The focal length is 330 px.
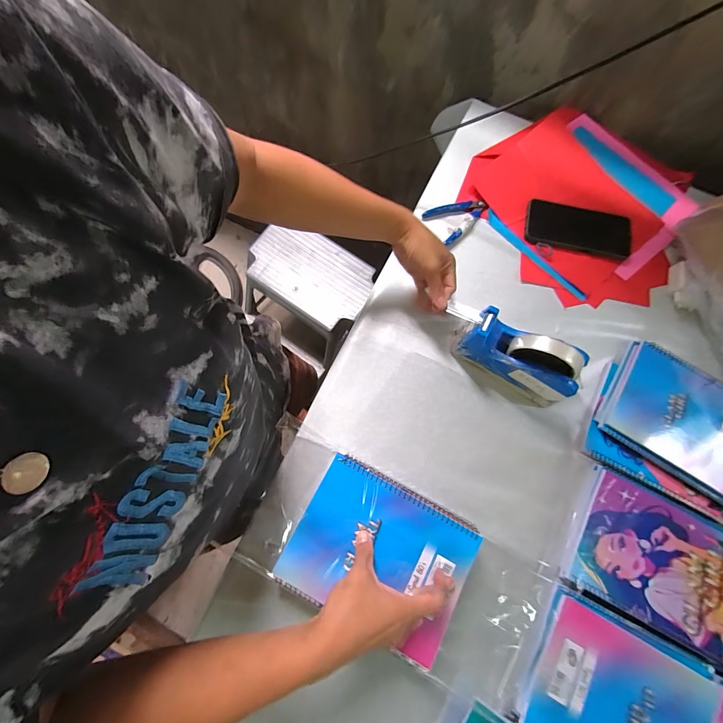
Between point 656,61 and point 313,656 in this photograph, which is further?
point 656,61

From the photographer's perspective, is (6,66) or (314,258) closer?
(6,66)

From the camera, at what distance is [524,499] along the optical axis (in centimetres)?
45.2

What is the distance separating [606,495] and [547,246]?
38.4 centimetres

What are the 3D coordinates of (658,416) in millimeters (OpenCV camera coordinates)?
(421, 78, 468)

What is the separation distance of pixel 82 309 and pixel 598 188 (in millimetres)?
747

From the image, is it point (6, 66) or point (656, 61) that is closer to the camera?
point (6, 66)

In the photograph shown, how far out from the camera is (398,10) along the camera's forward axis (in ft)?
2.149

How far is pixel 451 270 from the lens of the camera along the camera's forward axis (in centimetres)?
45.5

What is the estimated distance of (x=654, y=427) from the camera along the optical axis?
464 mm

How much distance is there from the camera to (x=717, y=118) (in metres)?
0.569

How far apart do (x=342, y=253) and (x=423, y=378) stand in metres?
0.635

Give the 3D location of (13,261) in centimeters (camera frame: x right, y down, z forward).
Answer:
(-13.8, -4.0, 13.0)

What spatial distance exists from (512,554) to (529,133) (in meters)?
0.677

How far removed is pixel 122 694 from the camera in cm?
24.5

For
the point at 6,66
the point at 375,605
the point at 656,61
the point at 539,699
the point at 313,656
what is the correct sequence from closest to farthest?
the point at 6,66 → the point at 313,656 → the point at 375,605 → the point at 539,699 → the point at 656,61

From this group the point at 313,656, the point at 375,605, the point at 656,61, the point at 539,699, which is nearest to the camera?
the point at 313,656

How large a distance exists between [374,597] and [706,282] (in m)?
0.621

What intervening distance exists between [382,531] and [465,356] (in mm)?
263

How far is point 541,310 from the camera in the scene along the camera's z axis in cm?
52.3

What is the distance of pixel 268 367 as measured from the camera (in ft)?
1.562

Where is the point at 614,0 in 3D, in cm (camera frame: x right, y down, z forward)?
(39.2, -55.9, 51.1)

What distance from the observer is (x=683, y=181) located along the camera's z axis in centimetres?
59.6
